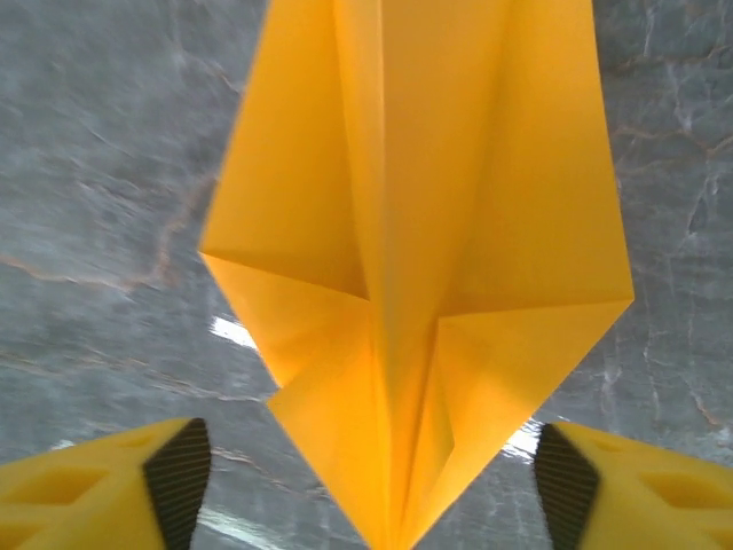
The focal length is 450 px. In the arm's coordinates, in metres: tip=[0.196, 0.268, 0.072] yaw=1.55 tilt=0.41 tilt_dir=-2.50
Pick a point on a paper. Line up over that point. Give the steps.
Paper: pixel (414, 246)
Where the gripper would land: (404, 378)
Error right in the picture ≈ 0.003 m
Error up in the picture ≈ 0.038 m
Picture right, in the arm's axes = (cos(yaw), sin(yaw)) = (cos(1.55), sin(1.55)) = (0.021, 1.000)
Picture up, in the arm's axes = (-sin(yaw), cos(yaw)) = (-1.000, 0.021)
Move = error right · picture right + error up · picture up = 0.003 · (0.021, 1.000) + 0.038 · (-1.000, 0.021) = (-0.038, 0.004) m
Goal = tip + move = (0.196, 0.268) + (-0.038, 0.004) = (0.158, 0.272) m
Length of the move = √((-0.038)² + 0.004²) = 0.038 m
Lined up to begin with (within 0.02 m)? 0.038 ≥ 0.02, so no
